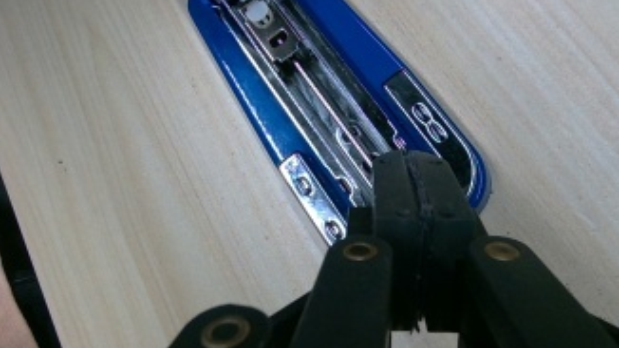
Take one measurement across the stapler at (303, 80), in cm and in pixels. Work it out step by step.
Actual span ≈ 5.4 cm
Opposite edges: (249, 118), (373, 33)
Span in pixels = sqrt((373 - 249)^2 + (118 - 33)^2) = 150 px
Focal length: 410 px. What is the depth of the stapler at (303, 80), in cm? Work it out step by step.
Depth = focal length * actual span / span in pixels = 410 * 5.4 / 150 = 14.8 cm
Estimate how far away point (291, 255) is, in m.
0.15
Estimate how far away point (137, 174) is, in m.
0.17
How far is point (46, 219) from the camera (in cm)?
17.2
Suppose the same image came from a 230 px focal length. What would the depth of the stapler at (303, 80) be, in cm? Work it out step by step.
Depth = focal length * actual span / span in pixels = 230 * 5.4 / 150 = 8.3 cm
